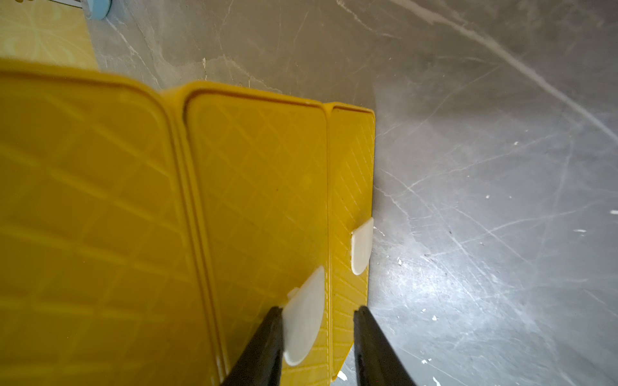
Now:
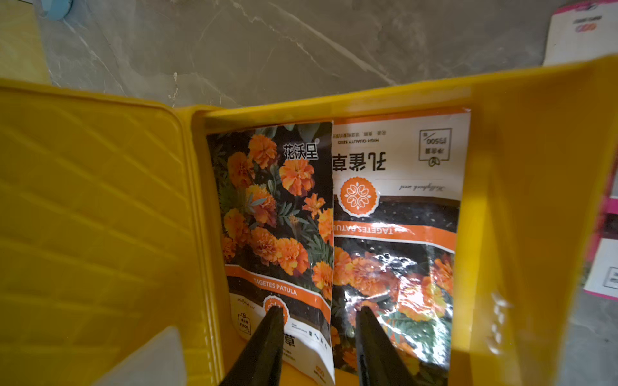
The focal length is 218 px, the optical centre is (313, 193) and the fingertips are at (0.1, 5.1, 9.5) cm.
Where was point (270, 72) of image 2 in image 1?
[304, 43]
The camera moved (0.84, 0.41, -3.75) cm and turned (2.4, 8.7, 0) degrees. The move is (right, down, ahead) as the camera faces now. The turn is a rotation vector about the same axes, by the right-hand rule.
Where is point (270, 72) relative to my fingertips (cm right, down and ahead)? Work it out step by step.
In image 1: (304, 43)
Lens distortion: small
Corrected for the turn = (304, 43) rotated by (-2.4, -8.7, 0) degrees = (271, 54)
Disparity in y = 54 - 72 = -18 px
Pixels from centre = 54 - 193 = -139 px
Depth = (focal length * move down - pixels from centre * move ahead) / disparity = (218 * 0.41 - (-139) * (-3.75)) / (-18) = (89.38 - 521.25) / (-18) = -431.87 / (-18) = 24.0 cm
Right of the camera ≈ -4.8 cm
Down from the camera ≈ -12.6 cm
From the fingertips = (right, down, depth) - fingertips = (-4.8, -12.6, 24.0) - (0.1, 5.1, 9.5) = (-4.9, -17.7, 14.5) cm
Between the fingers? no
